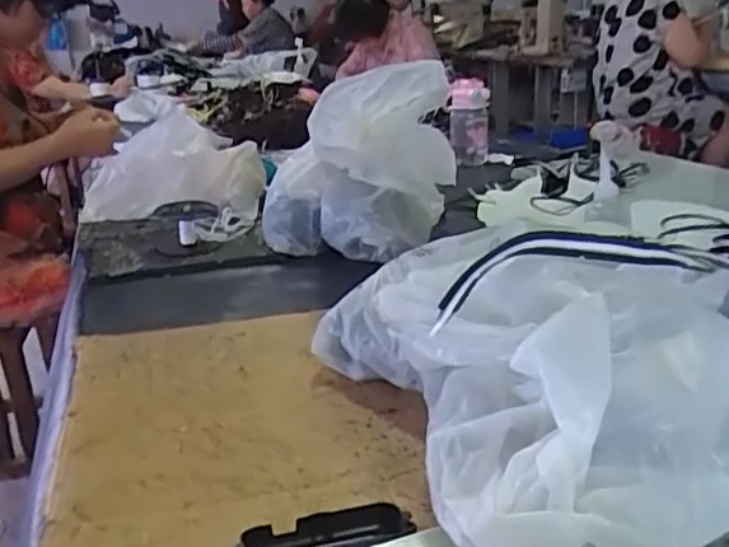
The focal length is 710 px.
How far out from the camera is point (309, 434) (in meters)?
0.612

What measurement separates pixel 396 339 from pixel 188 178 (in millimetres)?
645

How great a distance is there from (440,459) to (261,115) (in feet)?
7.069

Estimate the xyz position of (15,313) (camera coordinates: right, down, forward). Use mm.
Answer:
(-703, 81, 1421)

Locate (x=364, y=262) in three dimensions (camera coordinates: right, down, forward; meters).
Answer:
(0.000, -0.016, 1.017)

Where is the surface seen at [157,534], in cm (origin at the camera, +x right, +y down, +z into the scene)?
(-14.5, 18.3, 49.4)

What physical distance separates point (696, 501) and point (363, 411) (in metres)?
0.317

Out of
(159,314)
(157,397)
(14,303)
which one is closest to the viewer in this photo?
(157,397)

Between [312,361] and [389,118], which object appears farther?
[389,118]

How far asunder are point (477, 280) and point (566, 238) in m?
0.076

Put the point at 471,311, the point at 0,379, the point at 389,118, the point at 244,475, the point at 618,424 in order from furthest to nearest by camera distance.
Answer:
the point at 0,379 → the point at 389,118 → the point at 244,475 → the point at 471,311 → the point at 618,424

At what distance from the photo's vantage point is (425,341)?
1.676ft

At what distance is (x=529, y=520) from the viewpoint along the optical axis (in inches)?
14.16

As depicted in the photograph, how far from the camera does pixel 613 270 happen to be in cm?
51.8

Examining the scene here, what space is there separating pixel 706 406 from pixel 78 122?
4.382ft

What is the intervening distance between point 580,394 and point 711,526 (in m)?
0.097

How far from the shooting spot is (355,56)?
2.534 metres

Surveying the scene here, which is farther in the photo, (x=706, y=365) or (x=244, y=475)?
(x=244, y=475)

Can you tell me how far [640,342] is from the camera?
47.5 cm

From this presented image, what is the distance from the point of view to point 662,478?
394 mm

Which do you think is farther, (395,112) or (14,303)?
(14,303)

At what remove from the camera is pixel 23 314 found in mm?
1425

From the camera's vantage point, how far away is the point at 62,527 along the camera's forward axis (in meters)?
0.497
